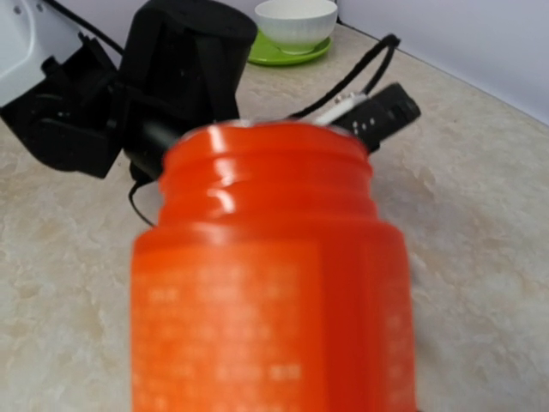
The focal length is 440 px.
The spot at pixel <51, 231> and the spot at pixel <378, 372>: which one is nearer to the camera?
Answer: The spot at pixel <378, 372>.
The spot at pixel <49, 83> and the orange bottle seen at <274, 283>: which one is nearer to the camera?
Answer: The orange bottle seen at <274, 283>.
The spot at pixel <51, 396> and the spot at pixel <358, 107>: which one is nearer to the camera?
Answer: The spot at pixel <358, 107>.
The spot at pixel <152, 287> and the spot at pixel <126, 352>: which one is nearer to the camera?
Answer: The spot at pixel <152, 287>.
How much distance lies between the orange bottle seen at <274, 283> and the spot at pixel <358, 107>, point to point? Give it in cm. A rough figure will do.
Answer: 18 centimetres.
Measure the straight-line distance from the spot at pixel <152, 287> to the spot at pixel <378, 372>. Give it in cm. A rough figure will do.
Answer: 4 centimetres.
